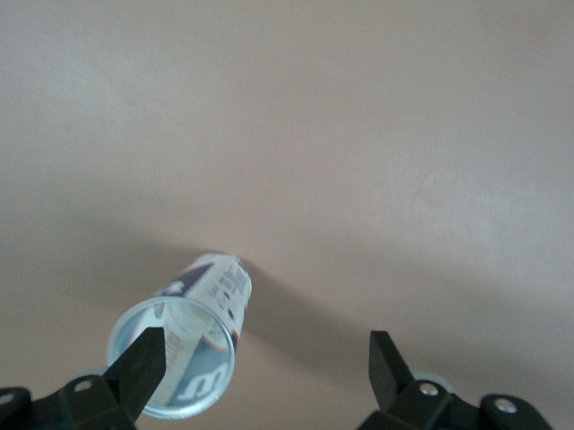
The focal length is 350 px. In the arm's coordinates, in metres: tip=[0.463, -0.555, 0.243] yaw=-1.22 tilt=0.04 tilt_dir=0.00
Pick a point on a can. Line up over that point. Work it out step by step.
Can: pixel (190, 302)
Going straight down, the gripper lands at: (278, 261)
Error right in the picture ≈ -0.057 m
Error up in the picture ≈ 0.002 m
Picture right, in the arm's axes = (cos(yaw), sin(yaw)) = (cos(-1.22), sin(-1.22)) = (0.344, -0.939)
Picture up, in the arm's axes = (-sin(yaw), cos(yaw)) = (0.939, 0.344)
Move = error right · picture right + error up · picture up = -0.057 · (0.344, -0.939) + 0.002 · (0.939, 0.344) = (-0.018, 0.054) m
New position = tip + move = (0.463, -0.555) + (-0.018, 0.054) = (0.445, -0.501) m
Length of the move = √((-0.018)² + 0.054²) = 0.057 m
Lined up before moving (within 0.02 m)? 0.057 ≥ 0.02, so no
